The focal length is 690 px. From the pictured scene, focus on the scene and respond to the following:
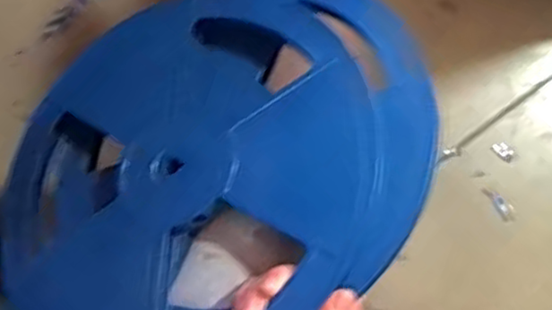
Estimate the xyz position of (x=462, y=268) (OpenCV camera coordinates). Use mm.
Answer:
(257, 154, 960)

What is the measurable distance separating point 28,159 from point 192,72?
0.17 meters

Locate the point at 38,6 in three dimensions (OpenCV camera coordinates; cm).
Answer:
(-34.6, -21.8, 99.6)

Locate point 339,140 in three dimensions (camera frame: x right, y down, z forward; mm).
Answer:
(46, -11, 502)

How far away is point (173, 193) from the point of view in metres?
0.53

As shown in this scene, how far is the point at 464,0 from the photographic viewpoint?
1.03 metres

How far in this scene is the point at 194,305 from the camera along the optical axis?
1.708 feet

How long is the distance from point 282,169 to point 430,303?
516 mm

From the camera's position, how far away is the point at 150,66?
602mm

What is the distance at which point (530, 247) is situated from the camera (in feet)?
3.18

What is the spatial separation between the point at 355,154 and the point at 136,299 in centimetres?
19.1

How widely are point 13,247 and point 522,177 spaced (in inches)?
27.45

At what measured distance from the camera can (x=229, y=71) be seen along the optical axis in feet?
1.88

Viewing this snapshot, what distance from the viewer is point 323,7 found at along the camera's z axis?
57.9 cm

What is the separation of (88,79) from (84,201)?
11.0 cm

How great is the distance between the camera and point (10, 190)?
602 millimetres

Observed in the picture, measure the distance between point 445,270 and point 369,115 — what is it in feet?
1.71

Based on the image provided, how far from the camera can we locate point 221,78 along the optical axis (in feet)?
1.88
